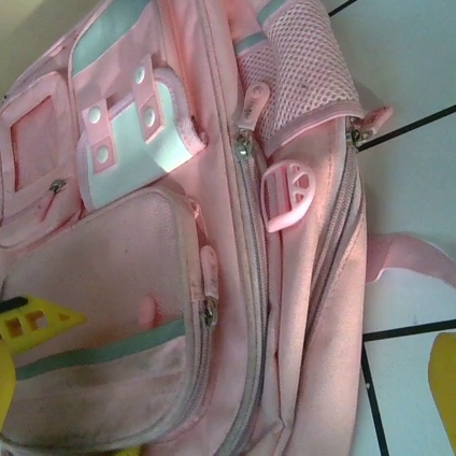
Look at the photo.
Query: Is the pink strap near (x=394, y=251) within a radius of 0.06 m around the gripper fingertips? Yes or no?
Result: No
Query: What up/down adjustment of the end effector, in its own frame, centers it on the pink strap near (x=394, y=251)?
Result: 0.045 m down
